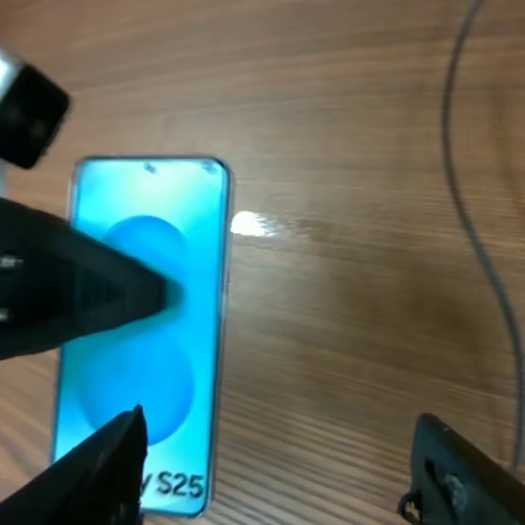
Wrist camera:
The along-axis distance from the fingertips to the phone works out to 4.7 in.
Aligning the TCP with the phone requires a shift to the left.
